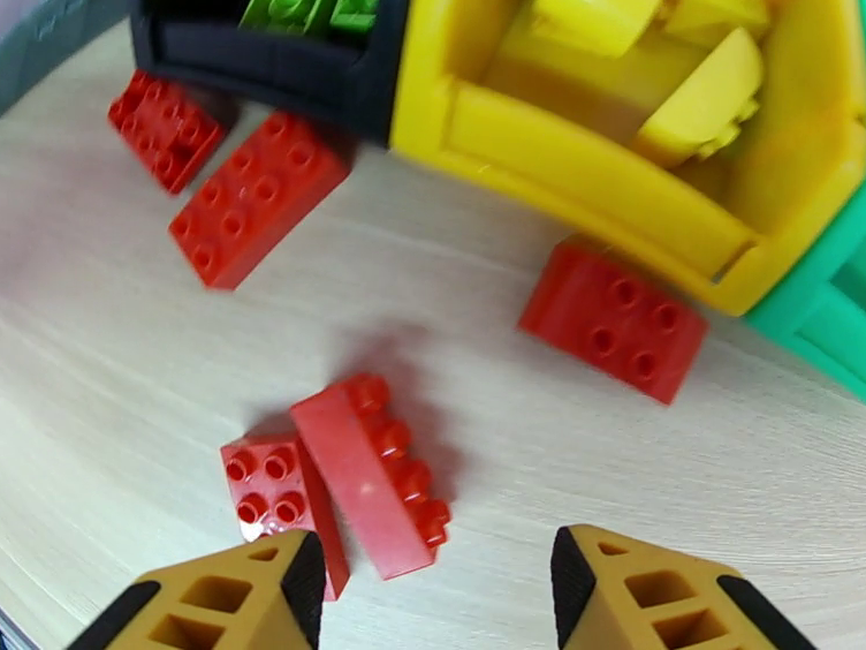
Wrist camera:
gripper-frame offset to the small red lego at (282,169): 5.2 cm left, 5.7 cm up, 10.0 cm forward
